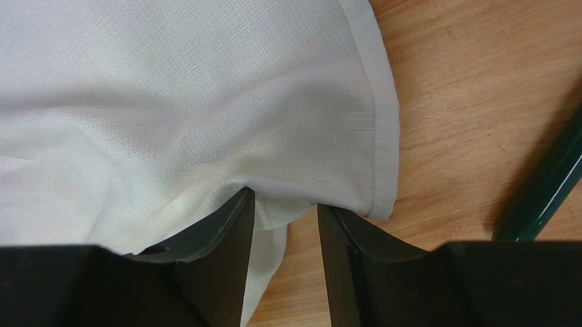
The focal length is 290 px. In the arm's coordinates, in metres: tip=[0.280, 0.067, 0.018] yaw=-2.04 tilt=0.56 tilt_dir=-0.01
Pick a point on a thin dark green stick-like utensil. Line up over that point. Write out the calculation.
Thin dark green stick-like utensil: pixel (546, 180)
Going straight down, the gripper lands at: (287, 193)
Error right in the image ≈ 0.105 m
Error up in the image ≈ 0.022 m
Image right, in the arm's axes = (cos(yaw), sin(yaw)) = (cos(-2.04), sin(-2.04)) = (-0.452, -0.892)
Image up, in the arm's axes = (-sin(yaw), cos(yaw)) = (0.892, -0.452)
Move = error right × image right + error up × image up = 0.105 × (-0.452, -0.892) + 0.022 × (0.892, -0.452) = (-0.028, -0.104) m
New position = tip + move = (0.280, 0.067) + (-0.028, -0.104) = (0.252, -0.037) m
Length of the move = √((-0.028)² + (-0.104)²) = 0.108 m
Lined up already (within 0.02 m)? 0.108 ≥ 0.02, so no
